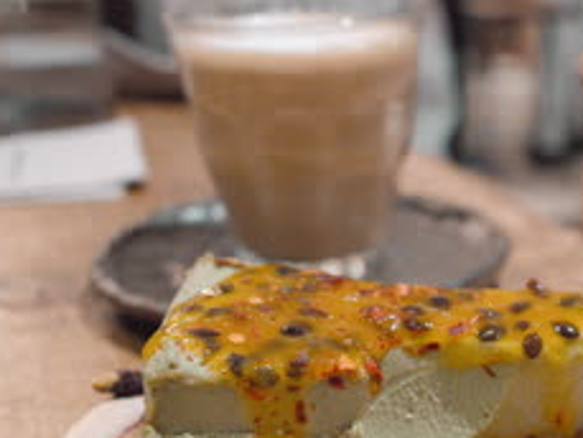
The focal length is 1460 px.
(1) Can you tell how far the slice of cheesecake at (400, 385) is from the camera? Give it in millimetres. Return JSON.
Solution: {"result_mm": 321}
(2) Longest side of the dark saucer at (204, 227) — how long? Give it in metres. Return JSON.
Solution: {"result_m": 0.118}
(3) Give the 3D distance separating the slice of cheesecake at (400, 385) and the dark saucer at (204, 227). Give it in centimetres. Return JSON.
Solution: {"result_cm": 14.0}
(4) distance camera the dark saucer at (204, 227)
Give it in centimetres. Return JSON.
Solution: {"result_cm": 43.8}
